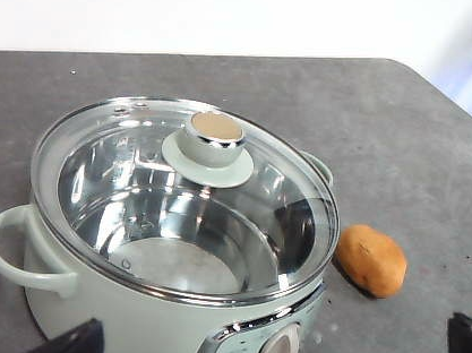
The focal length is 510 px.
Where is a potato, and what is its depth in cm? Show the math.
Pixel: (372, 259)
Opposite edges: (356, 283), (387, 235)
Size in the image = √((387 - 356)² + (283 - 235)²) = 57 px
Actual size ≈ 6.5 cm
Distance from the camera = focal length × actual size / size in the image = 510 × 6.5 / 57 = 58.2 cm
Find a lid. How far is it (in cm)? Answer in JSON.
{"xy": [176, 197], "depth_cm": 49.6}
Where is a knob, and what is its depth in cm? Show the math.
Pixel: (280, 350)
Opposite edges: (264, 343), (299, 343)
Size in the image = 299 - 264 = 35 px
Actual size ≈ 2.7 cm
Distance from the camera = focal length × actual size / size in the image = 510 × 2.7 / 35 = 39.3 cm
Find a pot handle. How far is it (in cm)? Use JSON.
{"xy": [20, 217], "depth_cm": 35.7}
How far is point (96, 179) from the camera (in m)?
0.431
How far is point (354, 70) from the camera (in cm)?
107.5
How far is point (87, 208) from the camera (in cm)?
43.2
